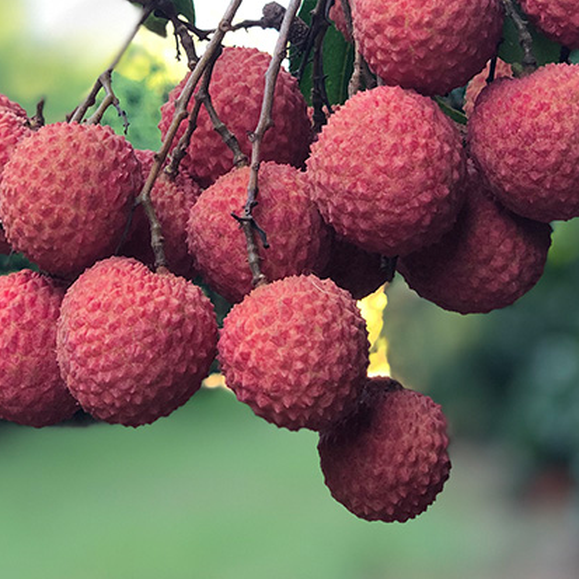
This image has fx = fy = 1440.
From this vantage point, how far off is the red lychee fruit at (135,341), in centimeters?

Around 27.7 cm

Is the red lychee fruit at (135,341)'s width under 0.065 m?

Yes

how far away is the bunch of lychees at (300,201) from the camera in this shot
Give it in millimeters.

Around 293 mm

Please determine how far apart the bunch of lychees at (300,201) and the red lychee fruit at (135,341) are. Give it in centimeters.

Around 4.4 cm

